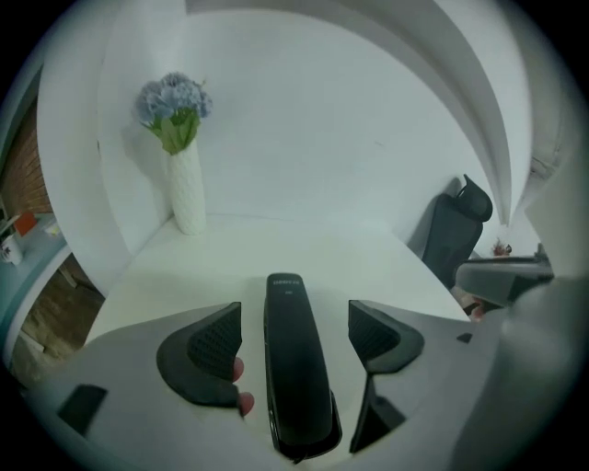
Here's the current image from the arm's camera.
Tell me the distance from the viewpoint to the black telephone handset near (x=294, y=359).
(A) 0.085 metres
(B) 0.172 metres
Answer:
(A)
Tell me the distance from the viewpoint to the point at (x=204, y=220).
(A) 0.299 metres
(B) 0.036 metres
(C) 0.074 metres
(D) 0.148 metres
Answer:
(A)
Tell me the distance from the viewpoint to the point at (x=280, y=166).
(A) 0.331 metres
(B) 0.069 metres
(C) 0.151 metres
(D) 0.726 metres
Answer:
(A)
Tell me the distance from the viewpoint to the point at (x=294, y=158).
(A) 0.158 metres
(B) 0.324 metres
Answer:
(B)
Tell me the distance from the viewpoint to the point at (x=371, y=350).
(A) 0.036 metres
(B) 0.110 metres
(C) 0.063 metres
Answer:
(C)
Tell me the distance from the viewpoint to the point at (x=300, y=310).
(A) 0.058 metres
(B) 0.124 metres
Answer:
(B)
